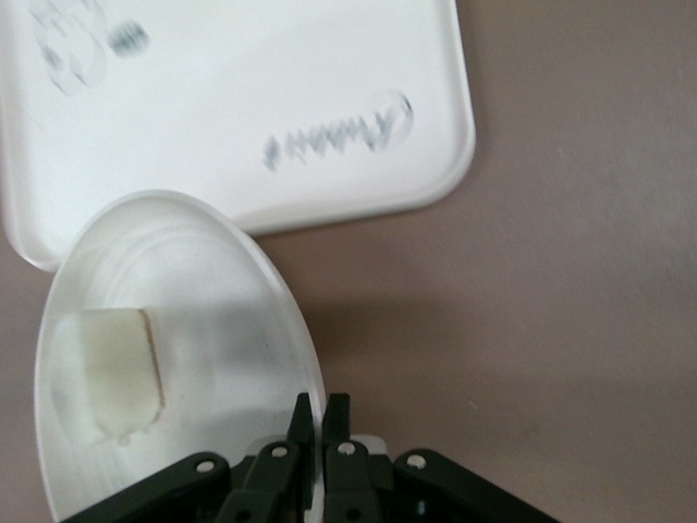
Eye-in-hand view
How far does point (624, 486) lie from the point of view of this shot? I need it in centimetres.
Approximately 19.4 centimetres.

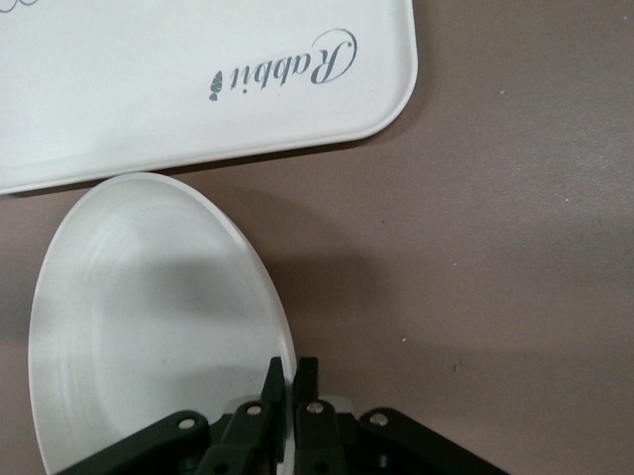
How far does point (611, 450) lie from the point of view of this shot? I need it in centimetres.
Approximately 17.7 centimetres.

